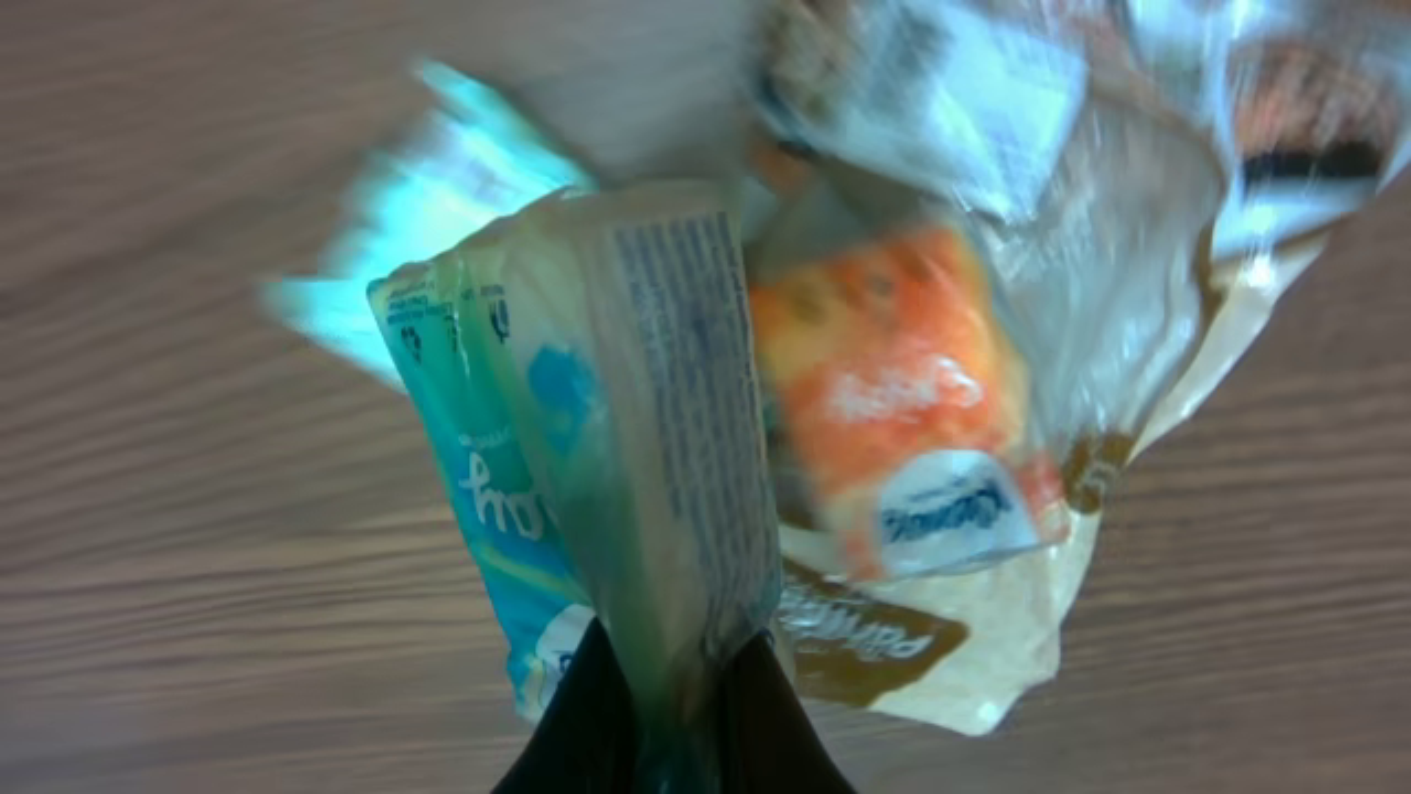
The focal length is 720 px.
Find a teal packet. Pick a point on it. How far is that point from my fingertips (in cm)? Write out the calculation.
Where the fingertips would meet: pixel (697, 656), depth ≈ 9.5 cm
Teal packet: pixel (477, 164), depth ≈ 19.6 cm
Ahead = object depth - fingertip depth = 19.6 - 9.5 = 10.1 cm
Right of the fingertips ≈ -6.1 cm
Down from the fingertips ≈ -9.8 cm
Straight-line distance = √(ahead² + right² + down²) = √(10.1² + (-6.1)² + (-9.8)²) = 15.3 cm
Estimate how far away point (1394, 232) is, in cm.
19.3
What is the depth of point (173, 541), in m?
0.24
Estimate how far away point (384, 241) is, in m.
0.20
